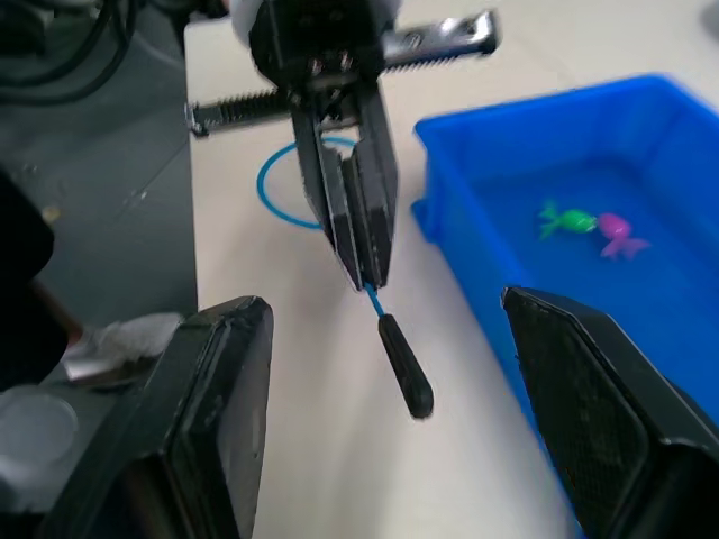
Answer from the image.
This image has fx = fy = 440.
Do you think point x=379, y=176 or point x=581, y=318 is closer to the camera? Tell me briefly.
I'd say point x=581, y=318.
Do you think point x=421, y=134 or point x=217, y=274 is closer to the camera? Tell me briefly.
I'd say point x=421, y=134.
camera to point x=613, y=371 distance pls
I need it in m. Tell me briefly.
0.062 m.
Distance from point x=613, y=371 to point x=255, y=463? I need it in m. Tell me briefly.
About 0.058 m apart.
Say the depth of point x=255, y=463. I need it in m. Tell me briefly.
Its depth is about 0.075 m.
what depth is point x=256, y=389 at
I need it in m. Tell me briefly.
It's 0.077 m away.
